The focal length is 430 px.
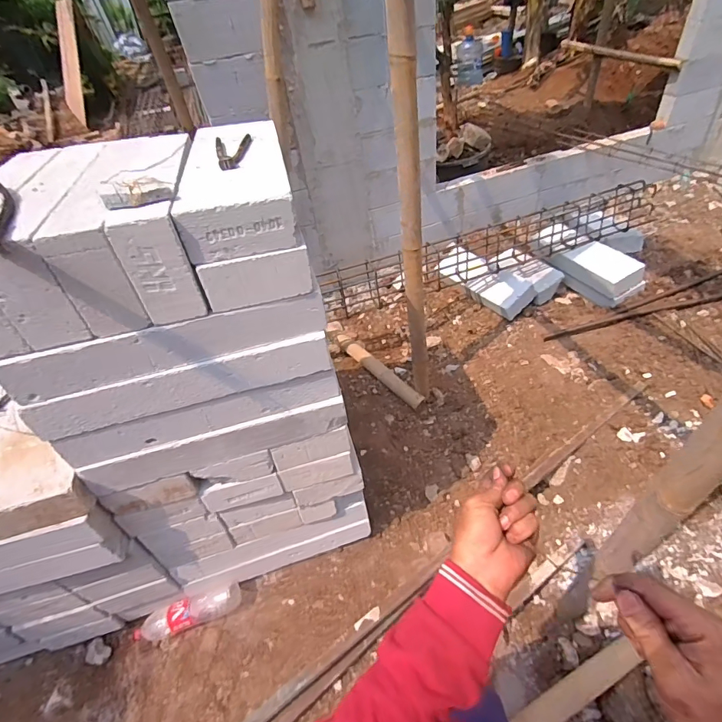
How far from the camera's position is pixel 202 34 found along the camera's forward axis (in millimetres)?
1582

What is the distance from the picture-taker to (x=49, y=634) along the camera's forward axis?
1.349m

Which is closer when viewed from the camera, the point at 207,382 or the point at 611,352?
the point at 207,382

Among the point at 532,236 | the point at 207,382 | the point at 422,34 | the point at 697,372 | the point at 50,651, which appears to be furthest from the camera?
the point at 532,236

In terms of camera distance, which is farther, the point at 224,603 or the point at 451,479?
the point at 451,479

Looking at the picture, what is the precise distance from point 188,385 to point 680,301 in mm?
2056

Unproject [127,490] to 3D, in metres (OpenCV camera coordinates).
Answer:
(-0.533, 0.296, 1.056)

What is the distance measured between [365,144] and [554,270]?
1.142 meters

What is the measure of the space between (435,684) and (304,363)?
0.673 meters

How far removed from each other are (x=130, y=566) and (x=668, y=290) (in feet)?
7.837

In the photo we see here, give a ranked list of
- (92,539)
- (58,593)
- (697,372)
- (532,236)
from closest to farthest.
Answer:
(92,539)
(58,593)
(697,372)
(532,236)

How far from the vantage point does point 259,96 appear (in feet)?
5.817

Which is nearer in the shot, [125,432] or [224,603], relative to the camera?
[125,432]

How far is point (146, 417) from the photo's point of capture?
3.143 feet

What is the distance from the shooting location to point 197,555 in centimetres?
131.9

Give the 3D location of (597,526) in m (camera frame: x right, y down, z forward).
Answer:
(0.778, 0.539, 1.359)

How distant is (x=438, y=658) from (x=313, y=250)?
225.1cm

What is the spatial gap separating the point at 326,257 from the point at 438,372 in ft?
3.048

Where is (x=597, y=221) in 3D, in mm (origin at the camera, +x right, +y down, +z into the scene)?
(1256, -743, 2144)

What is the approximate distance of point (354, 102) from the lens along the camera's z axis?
6.313 feet

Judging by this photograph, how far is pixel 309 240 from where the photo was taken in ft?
7.769

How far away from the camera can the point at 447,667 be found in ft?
1.214

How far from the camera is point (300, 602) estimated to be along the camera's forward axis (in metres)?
1.421
